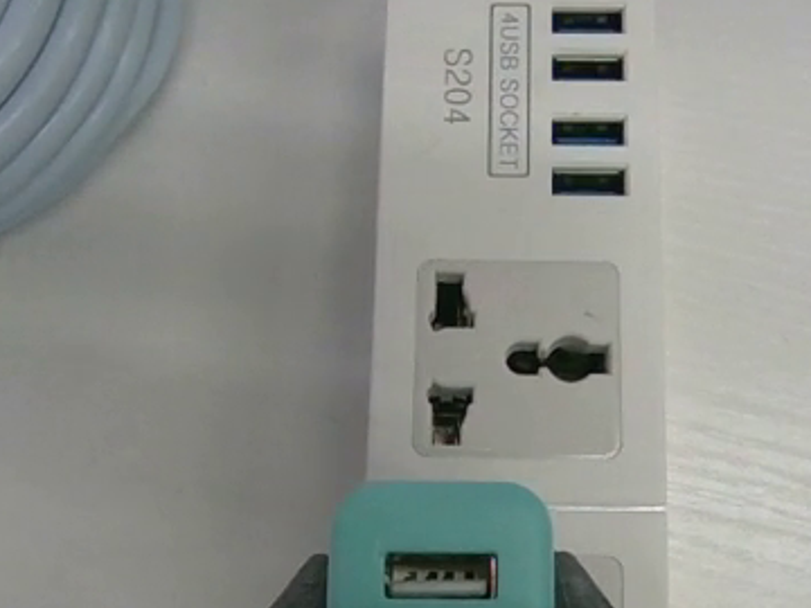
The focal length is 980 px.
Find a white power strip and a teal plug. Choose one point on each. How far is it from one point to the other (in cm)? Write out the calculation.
White power strip: at (519, 179), depth ~ 16.8 cm
Teal plug: at (440, 593), depth ~ 10.8 cm
Offset in the image plane ~ 6.4 cm
Depth offset = 16.8 - 10.8 = 6.0 cm
Total distance = sqrt(offset in the image plane**2 + depth offset**2) = sqrt(6.4**2 + 6.0**2) = 8.8 cm
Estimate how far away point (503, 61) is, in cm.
17.2
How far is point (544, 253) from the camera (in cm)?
16.5
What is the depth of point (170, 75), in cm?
20.6
